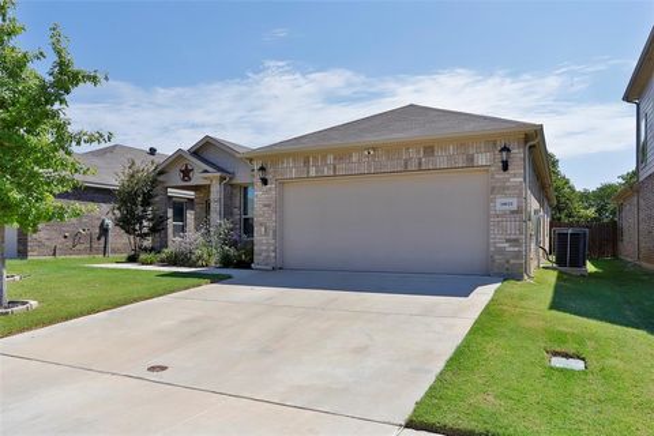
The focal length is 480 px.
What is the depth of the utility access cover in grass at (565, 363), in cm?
473.4
